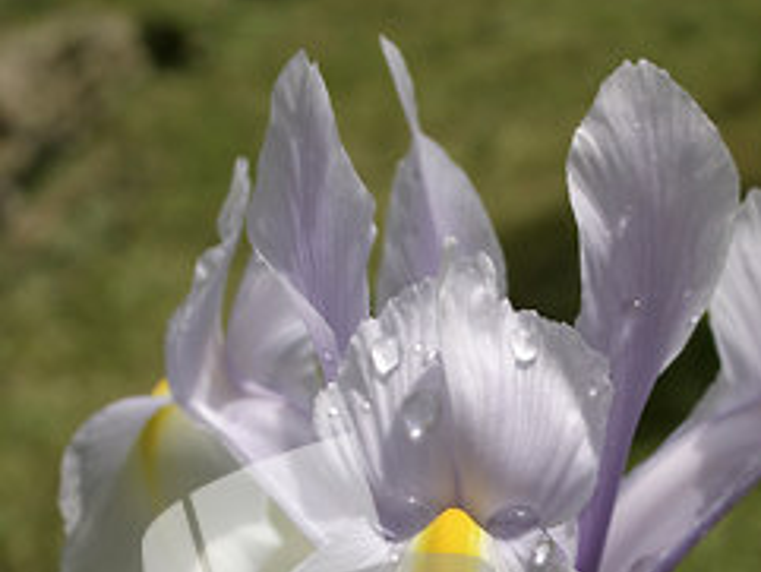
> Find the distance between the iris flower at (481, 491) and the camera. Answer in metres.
0.30 metres
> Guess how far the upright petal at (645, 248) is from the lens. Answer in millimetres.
314 millimetres
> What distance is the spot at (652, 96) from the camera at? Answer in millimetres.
304 millimetres
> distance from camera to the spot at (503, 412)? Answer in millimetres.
292 millimetres
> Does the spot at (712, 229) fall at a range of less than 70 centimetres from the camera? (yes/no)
Yes
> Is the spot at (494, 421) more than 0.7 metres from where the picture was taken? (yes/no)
No
